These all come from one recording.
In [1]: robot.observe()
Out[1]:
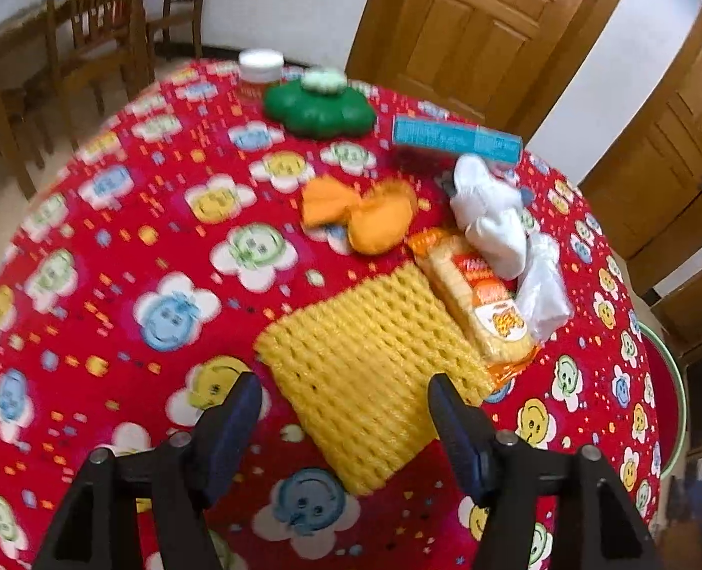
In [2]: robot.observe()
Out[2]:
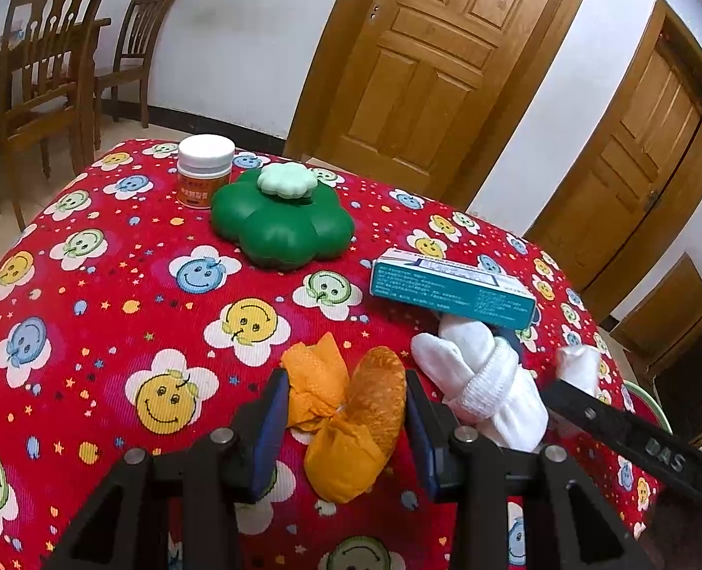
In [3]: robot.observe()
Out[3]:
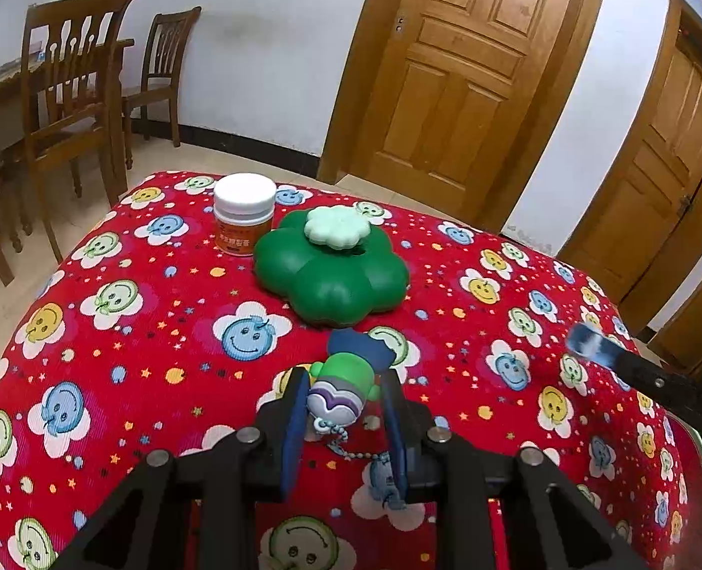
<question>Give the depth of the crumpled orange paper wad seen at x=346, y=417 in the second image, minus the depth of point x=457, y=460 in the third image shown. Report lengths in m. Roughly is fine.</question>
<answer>0.04 metres</answer>
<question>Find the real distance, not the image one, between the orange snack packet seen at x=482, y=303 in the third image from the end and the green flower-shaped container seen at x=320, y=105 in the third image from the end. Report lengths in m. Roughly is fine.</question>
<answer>roughly 0.18 metres</answer>
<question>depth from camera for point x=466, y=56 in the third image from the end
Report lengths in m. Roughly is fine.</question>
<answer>roughly 1.17 metres</answer>
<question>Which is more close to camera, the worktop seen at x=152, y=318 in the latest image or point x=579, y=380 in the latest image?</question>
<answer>the worktop seen at x=152, y=318 in the latest image</answer>
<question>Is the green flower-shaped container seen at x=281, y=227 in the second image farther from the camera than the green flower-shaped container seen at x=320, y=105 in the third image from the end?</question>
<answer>no</answer>
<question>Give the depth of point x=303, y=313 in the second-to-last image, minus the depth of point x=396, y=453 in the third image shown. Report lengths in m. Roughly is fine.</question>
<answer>0.09 metres</answer>
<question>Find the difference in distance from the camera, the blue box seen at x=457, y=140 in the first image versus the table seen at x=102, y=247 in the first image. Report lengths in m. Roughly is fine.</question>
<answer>roughly 0.05 metres</answer>
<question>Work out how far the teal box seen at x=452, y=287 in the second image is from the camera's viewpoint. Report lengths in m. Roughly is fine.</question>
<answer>roughly 0.15 metres</answer>
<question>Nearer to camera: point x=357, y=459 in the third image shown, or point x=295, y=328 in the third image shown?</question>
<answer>point x=357, y=459 in the third image shown</answer>
